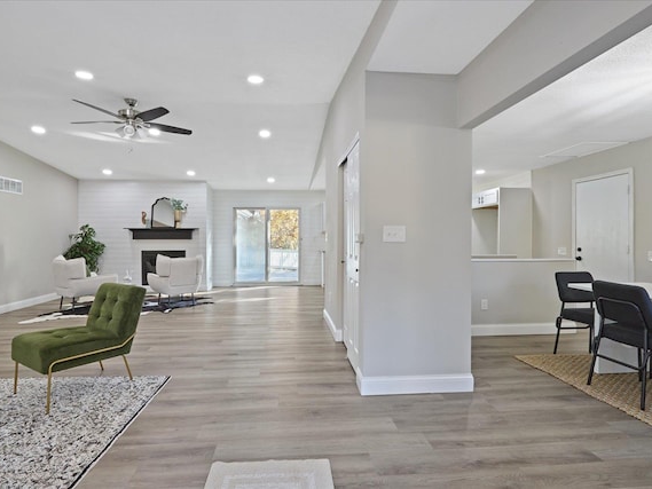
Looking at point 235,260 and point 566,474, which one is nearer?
point 566,474

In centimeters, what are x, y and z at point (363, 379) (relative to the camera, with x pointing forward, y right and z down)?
(290, 28, 102)

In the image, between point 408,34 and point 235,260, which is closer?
point 408,34

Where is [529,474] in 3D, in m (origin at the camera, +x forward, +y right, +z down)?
(1.94, 1.01, 1.15)

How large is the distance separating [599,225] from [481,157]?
190 centimetres

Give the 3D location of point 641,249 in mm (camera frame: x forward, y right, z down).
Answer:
(5010, 4016, 59)

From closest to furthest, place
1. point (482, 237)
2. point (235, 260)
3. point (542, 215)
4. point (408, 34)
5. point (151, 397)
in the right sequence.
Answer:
point (408, 34)
point (151, 397)
point (542, 215)
point (482, 237)
point (235, 260)

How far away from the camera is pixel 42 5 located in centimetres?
264

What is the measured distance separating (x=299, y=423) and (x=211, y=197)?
26.2ft

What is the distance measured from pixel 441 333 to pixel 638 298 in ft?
4.48

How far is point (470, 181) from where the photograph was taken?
9.81 ft

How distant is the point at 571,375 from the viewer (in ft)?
11.1

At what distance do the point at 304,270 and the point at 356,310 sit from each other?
673 cm

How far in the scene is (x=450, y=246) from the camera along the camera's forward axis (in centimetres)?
301

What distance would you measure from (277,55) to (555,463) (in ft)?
11.5

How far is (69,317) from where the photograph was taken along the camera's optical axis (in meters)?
5.73

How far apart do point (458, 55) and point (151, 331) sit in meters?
4.57

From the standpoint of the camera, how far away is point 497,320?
4763 millimetres

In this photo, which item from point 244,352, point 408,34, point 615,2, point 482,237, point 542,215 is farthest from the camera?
point 482,237

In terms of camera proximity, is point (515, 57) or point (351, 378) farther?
point (351, 378)

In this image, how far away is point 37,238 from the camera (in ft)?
23.0

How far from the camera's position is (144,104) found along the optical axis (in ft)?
15.2

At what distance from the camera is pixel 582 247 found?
595 centimetres
